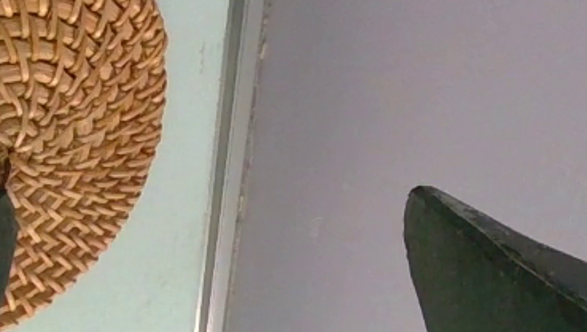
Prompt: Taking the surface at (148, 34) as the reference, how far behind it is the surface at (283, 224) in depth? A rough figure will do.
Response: 6 in

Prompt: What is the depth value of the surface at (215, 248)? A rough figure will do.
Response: 11 in

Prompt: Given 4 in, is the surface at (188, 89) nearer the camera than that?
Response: no

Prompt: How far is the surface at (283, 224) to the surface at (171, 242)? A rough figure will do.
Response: 4 in

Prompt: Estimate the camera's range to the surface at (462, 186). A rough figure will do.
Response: 10 in

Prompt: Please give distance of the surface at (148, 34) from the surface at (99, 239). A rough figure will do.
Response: 2 in

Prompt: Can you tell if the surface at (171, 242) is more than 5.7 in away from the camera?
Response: yes

